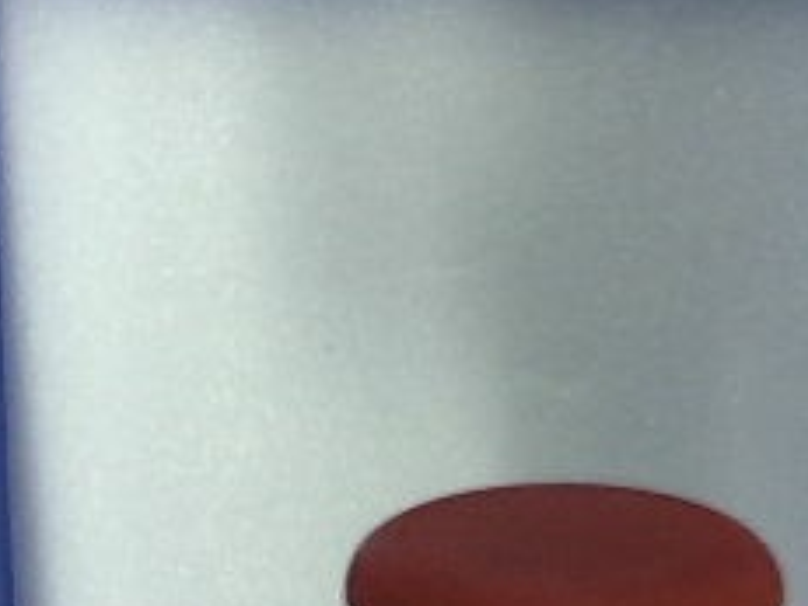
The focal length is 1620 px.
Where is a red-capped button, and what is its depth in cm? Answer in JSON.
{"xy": [550, 597], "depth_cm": 14.7}
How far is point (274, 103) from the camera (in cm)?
29.5
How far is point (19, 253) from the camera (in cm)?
29.7
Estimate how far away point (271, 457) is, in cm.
29.9
